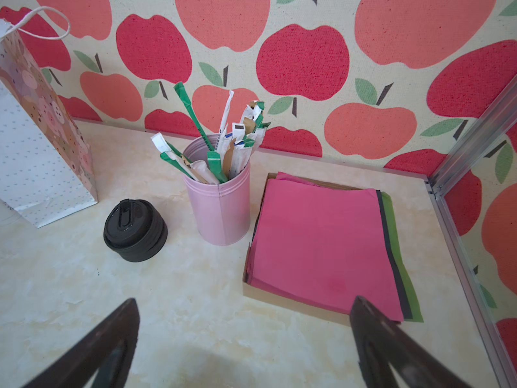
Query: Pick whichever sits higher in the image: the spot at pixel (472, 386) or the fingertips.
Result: In the image, the fingertips appear higher than the spot at pixel (472, 386).
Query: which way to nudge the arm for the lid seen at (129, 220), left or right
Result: Left!
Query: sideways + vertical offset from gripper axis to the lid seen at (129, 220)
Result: Go 0.191 m left and 0.121 m down.
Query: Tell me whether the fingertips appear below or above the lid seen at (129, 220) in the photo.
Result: In the photo, the fingertips are below the lid seen at (129, 220).
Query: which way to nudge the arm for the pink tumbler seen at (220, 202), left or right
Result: Left!
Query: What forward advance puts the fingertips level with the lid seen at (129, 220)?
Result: Still 0.239 m.
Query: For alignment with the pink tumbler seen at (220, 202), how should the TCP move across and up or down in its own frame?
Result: Shift 0.033 m left and 0.070 m down.
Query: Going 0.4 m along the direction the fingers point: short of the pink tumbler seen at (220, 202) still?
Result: No
